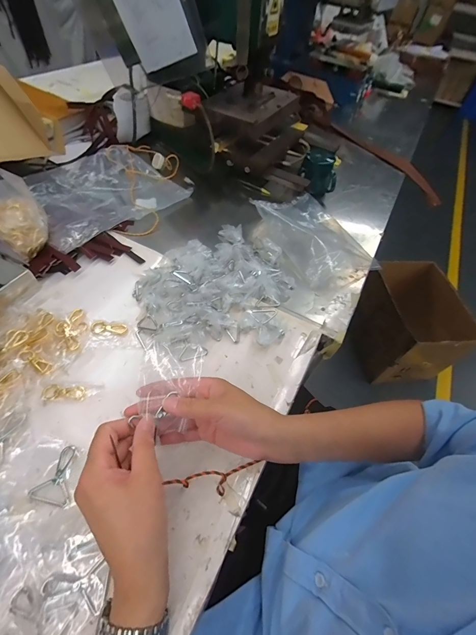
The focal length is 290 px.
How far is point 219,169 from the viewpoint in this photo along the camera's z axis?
81.7 centimetres

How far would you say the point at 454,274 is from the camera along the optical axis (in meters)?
1.649

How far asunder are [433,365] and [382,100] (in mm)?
1334

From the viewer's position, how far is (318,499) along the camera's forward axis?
0.395 metres

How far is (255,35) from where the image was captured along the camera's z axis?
2.057 feet

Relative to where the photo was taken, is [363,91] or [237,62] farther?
[363,91]

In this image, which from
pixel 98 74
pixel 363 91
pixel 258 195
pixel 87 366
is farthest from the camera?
pixel 363 91

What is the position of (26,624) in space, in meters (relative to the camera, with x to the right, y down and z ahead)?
(-0.204, 0.296, 0.282)

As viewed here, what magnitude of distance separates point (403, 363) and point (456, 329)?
41.5 centimetres

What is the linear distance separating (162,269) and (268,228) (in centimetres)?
27.9

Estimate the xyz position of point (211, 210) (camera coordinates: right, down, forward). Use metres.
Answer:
(-0.078, -0.310, 0.851)

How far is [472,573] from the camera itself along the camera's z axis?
0.198 meters

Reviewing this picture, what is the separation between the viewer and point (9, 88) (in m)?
0.668

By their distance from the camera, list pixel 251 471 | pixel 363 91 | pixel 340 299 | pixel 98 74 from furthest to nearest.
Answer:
pixel 363 91, pixel 98 74, pixel 340 299, pixel 251 471

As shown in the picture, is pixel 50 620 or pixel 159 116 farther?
pixel 159 116

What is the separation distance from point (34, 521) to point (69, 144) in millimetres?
938

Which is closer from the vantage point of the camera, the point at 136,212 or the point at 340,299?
the point at 340,299

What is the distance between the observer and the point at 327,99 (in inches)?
50.61

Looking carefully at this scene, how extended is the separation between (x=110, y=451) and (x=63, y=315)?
285 mm

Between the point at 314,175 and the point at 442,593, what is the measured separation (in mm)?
822

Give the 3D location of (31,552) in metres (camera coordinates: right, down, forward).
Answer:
(-0.221, 0.252, 0.314)

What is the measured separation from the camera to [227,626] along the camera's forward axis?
0.341 m

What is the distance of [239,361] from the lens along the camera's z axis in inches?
18.89
